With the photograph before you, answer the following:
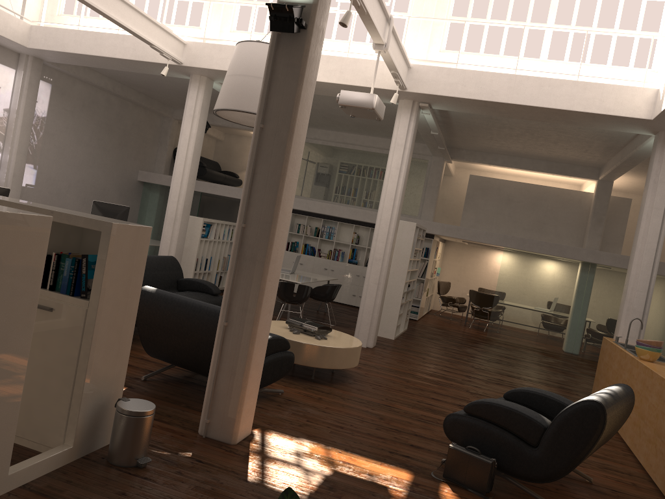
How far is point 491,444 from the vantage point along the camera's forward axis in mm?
5590

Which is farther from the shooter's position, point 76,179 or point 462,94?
point 76,179

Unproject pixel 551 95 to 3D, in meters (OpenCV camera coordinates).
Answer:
(3.82, -2.68, 10.04)

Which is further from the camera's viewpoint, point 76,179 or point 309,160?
point 309,160

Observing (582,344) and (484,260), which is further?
(484,260)

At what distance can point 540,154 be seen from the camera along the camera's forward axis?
16.0 m

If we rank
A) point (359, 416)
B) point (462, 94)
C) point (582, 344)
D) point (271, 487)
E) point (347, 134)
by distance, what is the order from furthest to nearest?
point (347, 134)
point (582, 344)
point (462, 94)
point (359, 416)
point (271, 487)

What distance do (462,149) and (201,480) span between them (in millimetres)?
14532

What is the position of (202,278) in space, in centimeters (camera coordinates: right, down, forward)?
(-319, 71, 1410)

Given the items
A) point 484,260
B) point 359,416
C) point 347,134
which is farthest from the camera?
point 484,260

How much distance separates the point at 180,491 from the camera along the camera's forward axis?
4.39 metres

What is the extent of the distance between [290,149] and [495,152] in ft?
41.9

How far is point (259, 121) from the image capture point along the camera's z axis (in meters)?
5.44

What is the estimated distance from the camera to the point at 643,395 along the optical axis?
25.0ft

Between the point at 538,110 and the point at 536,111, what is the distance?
0.12 m

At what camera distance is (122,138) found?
18.3 m

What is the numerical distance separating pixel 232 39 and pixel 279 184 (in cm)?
876

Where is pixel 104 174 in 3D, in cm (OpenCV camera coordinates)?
(-705, -232, 1778)

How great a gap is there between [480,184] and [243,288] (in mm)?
13659

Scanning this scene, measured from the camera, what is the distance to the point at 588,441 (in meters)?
5.08

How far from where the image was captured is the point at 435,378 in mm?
9944

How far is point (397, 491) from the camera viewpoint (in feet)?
16.8

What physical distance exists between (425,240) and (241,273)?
12597 millimetres
